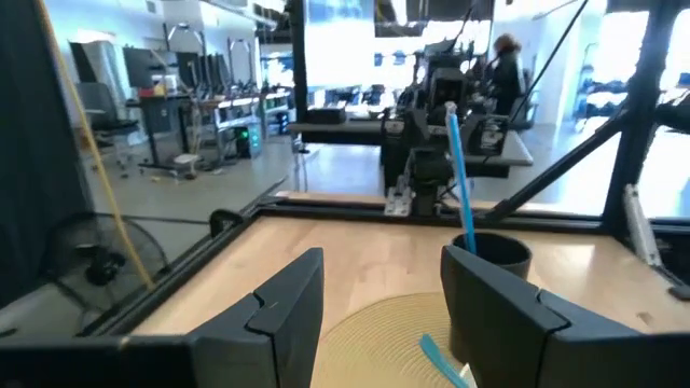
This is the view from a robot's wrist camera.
Estimate how far from the lens the point at (303,32) is.
1.08 m
What's the z-distance of the point at (114,122) from the camera?
4.09 m
How far does the point at (72,317) lie from the point of view of this shot?
1.75 m
